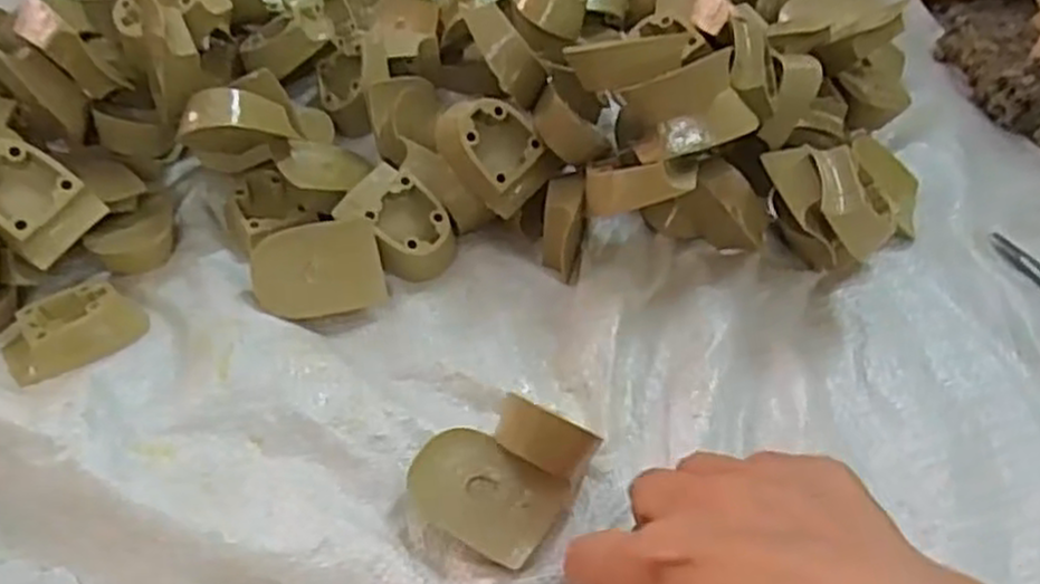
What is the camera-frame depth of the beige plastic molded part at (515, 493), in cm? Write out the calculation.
Edges: (539, 405), (461, 542)
Physical size across the line of sight ≈ 6.0 cm
Size in pixels = √((539 - 461)² + (542 - 405)²) = 158 px
Focal length ≈ 840 px
Depth = focal length × physical size / size in pixels = 840 × 6.0 / 158 = 31.9 cm
